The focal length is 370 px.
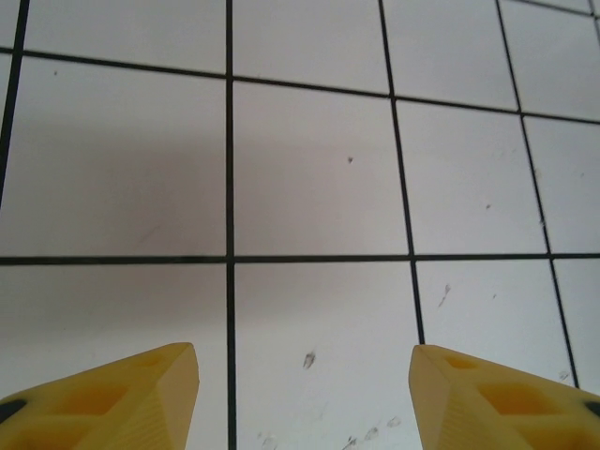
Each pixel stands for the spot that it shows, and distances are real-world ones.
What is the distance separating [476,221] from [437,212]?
1.08 inches

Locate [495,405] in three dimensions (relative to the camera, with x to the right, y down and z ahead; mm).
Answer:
(37, 33, 68)

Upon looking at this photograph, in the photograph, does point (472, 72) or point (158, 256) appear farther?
point (472, 72)

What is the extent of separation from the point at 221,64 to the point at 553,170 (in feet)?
0.747

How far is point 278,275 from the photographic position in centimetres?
18.4

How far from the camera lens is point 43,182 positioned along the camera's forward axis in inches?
6.50

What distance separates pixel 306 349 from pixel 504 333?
0.390 ft

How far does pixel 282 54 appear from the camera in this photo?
215mm

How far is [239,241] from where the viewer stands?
18.3 centimetres

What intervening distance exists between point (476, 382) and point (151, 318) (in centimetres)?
13.7

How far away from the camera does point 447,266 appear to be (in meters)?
0.211

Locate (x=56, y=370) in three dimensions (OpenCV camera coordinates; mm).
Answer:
(-99, 59, 150)

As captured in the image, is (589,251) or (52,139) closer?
(52,139)

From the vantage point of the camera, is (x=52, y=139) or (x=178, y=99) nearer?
(x=52, y=139)

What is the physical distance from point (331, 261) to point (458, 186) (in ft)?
0.321

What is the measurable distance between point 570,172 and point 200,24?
0.260 meters

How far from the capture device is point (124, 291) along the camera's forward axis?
0.164m

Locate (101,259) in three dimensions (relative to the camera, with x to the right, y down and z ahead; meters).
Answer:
(-0.088, 0.014, 0.164)

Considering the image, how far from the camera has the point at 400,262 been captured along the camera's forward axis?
0.203 m

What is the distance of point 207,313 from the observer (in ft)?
0.560

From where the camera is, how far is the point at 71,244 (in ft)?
0.533
